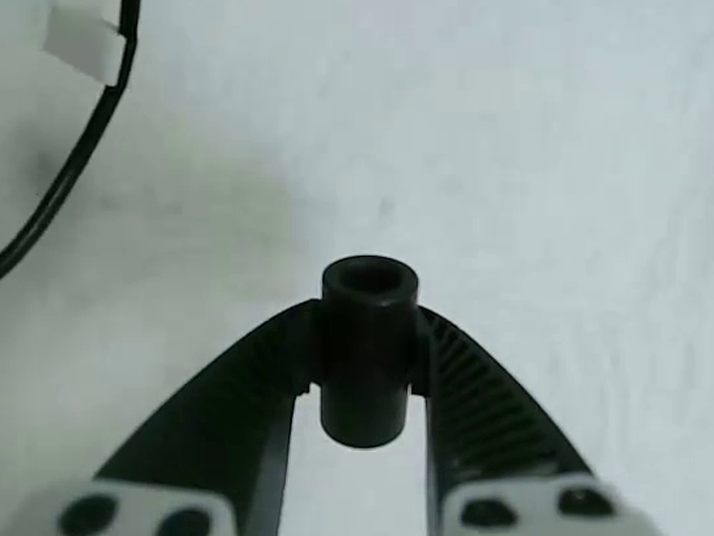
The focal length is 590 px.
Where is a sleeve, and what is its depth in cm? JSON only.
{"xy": [368, 315], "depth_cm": 11.5}
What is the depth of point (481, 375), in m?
0.108
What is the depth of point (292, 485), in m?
0.176
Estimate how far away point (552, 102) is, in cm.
18.5
